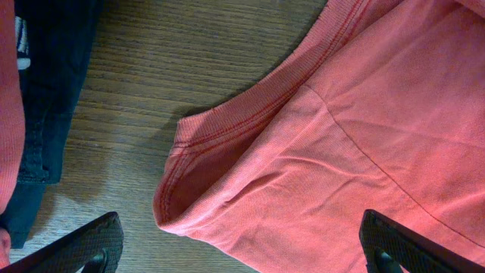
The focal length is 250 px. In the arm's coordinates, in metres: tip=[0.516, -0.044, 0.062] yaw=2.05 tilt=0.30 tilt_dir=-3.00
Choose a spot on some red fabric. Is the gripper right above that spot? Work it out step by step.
Red fabric: at (351, 136)
Where the gripper would land: (231, 174)
Gap right in the picture ≈ 0.080 m
Gap up in the picture ≈ 0.022 m
Picture right, in the arm's axes = (cos(yaw), sin(yaw)) = (cos(2.05), sin(2.05)) = (-0.461, 0.887)
Picture up, in the arm's axes = (-sin(yaw), cos(yaw)) = (-0.887, -0.461)
Move = gap right * picture right + gap up * picture up = 0.080 * (-0.461, 0.887) + 0.022 * (-0.887, -0.461) = (-0.056, 0.061) m
New position = tip + move = (0.516, -0.044) + (-0.056, 0.061) = (0.460, 0.017) m
Length of the move = sqrt((-0.056)^2 + 0.061^2) = 0.083 m
Lined up (within 0.02 m)? 0.083 >= 0.02, so no
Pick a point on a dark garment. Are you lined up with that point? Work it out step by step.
Dark garment: at (61, 20)
Where the gripper would land: (231, 174)
Gap right in the picture ≈ -0.079 m
Gap up in the picture ≈ 0.083 m
Picture right, in the arm's axes = (cos(yaw), sin(yaw)) = (cos(2.05), sin(2.05)) = (-0.461, 0.887)
Picture up, in the arm's axes = (-sin(yaw), cos(yaw)) = (-0.887, -0.461)
Move = gap right * picture right + gap up * picture up = -0.079 * (-0.461, 0.887) + 0.083 * (-0.887, -0.461) = (-0.037, -0.108) m
New position = tip + move = (0.516, -0.044) + (-0.037, -0.108) = (0.479, -0.152) m
Length of the move = sqrt((-0.037)^2 + (-0.108)^2) = 0.114 m
Lined up (within 0.02 m)? 0.114 >= 0.02, so no
